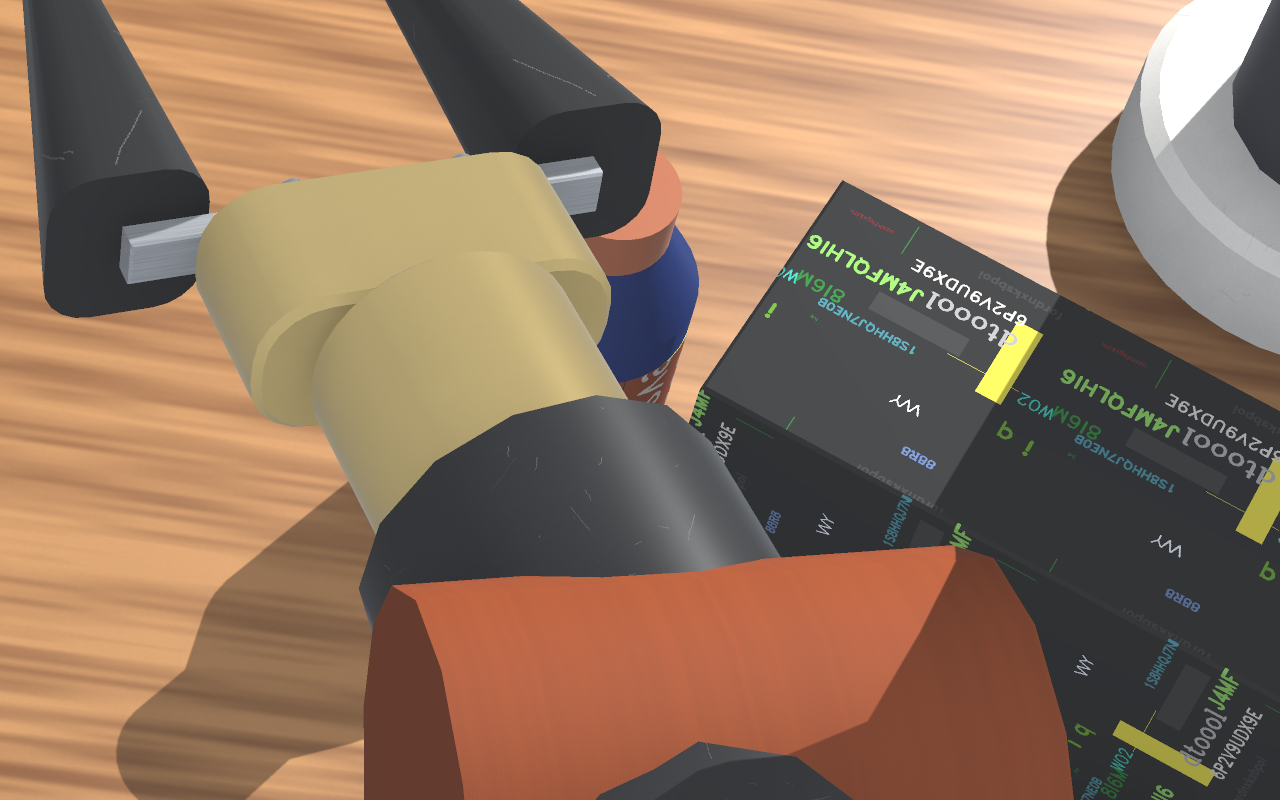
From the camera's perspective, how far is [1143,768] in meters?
0.751

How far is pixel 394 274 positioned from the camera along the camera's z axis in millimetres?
672

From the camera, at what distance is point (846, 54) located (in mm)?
992

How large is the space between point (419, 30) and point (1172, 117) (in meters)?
0.269

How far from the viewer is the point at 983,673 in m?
0.581

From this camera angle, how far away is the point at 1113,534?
2.398ft

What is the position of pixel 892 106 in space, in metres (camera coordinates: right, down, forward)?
(0.067, -0.078, 0.984)

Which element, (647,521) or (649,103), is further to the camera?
(649,103)

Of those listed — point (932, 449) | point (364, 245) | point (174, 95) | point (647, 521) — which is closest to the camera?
point (647, 521)

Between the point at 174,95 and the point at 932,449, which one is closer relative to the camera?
the point at 932,449

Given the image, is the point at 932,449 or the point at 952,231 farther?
the point at 952,231

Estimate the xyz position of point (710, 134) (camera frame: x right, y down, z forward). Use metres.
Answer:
(0.018, -0.069, 0.967)

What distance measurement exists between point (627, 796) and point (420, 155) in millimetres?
413

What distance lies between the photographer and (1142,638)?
2.368 feet

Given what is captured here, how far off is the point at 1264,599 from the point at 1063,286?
0.241 metres

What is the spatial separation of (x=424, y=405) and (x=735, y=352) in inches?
4.44

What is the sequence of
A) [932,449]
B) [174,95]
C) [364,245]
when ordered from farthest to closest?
[174,95] → [932,449] → [364,245]

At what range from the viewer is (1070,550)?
0.727m

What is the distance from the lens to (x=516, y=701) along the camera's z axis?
56.3cm

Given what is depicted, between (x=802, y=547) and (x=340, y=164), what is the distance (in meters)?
0.233

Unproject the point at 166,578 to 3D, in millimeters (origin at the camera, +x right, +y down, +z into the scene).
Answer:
(-110, 41, 860)

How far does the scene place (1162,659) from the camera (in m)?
0.723

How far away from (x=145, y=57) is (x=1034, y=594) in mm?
325
